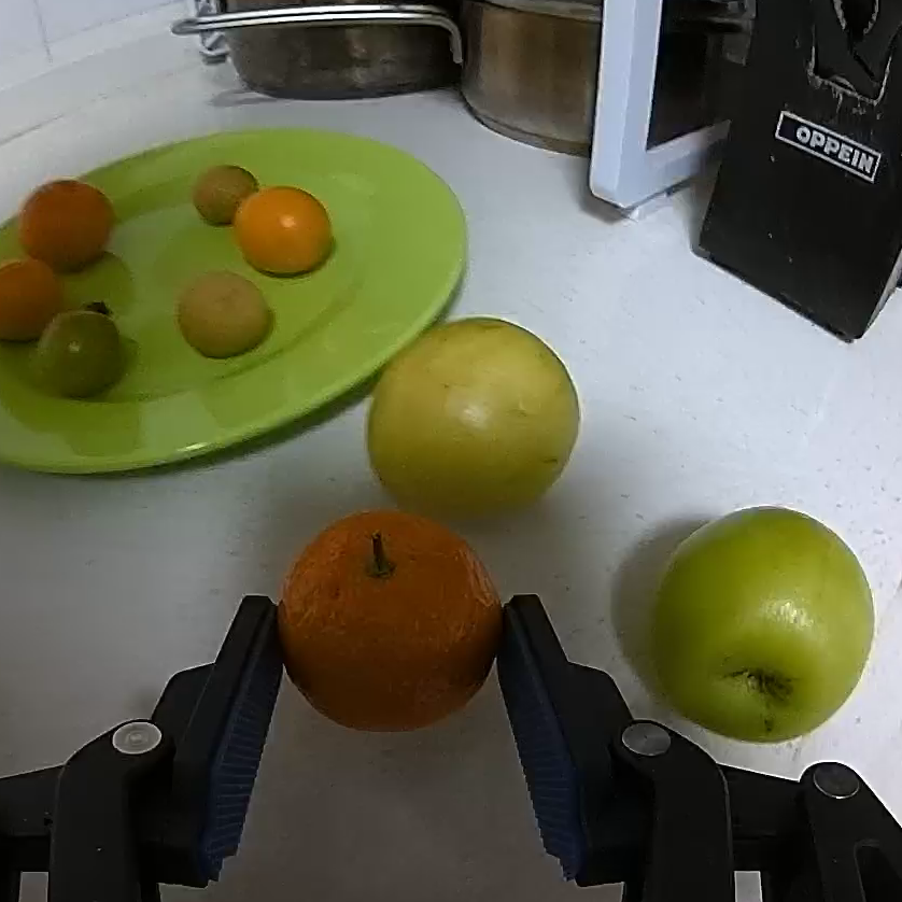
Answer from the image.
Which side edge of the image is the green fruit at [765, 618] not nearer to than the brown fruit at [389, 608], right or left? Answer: Left.
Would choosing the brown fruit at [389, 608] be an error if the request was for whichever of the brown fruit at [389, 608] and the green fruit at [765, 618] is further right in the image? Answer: Yes.
